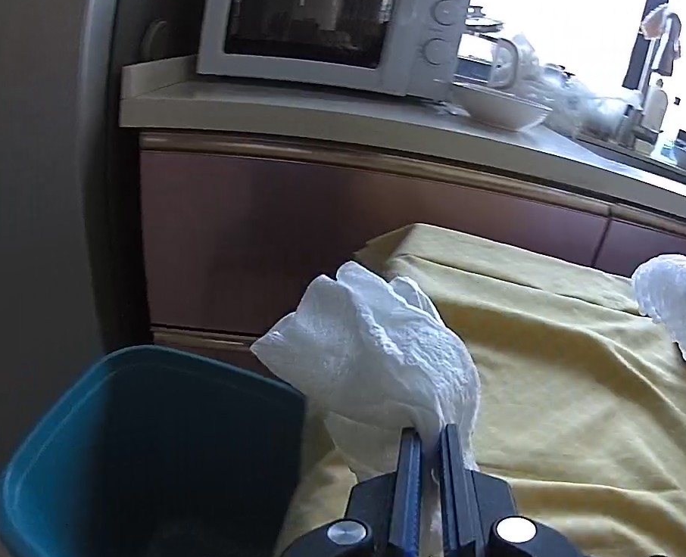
Please determine how far apart the counter located at [346, 117] and the bin located at [140, 468] are. In centimeters, please. Digits only.
Answer: 47.3
Who's farther from the camera here, the bin located at [140, 468] or the counter located at [346, 117]?
Answer: counter
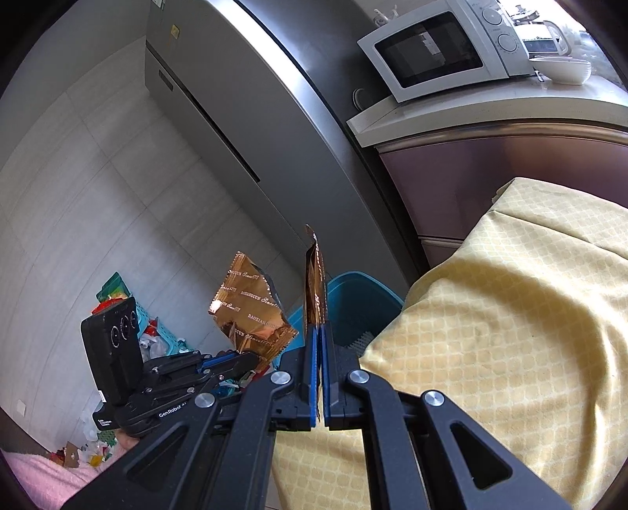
Please determine how far apart the teal basket located at [156, 334] and the bin located at [361, 302] are. In centimeters, please. Digits only.
Answer: 108.8
Who's farther from the camera here, point [433, 108] or the teal basket located at [156, 334]?
Answer: teal basket located at [156, 334]
